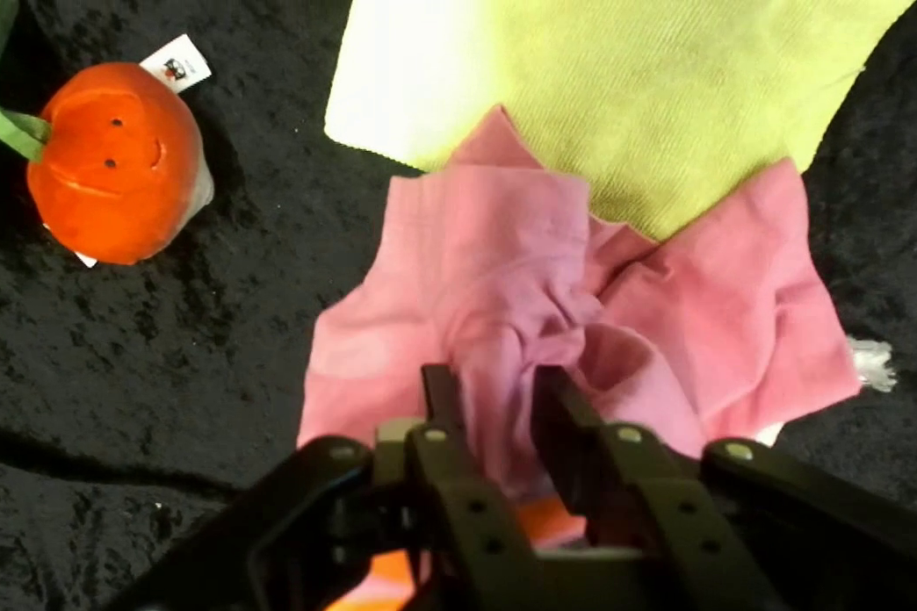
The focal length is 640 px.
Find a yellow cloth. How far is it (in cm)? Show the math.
Location: (666, 93)
Edges: (326, 119), (829, 119)
Span in pixels = 829 - 326 = 503 px
True span ≈ 20.9 cm
Depth = focal length * true span / span in pixels = 640 * 20.9 / 503 = 26.6 cm
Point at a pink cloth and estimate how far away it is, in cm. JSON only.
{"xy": [685, 323], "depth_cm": 24.4}
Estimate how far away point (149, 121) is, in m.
0.26
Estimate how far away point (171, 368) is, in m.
0.36
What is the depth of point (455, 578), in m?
0.08
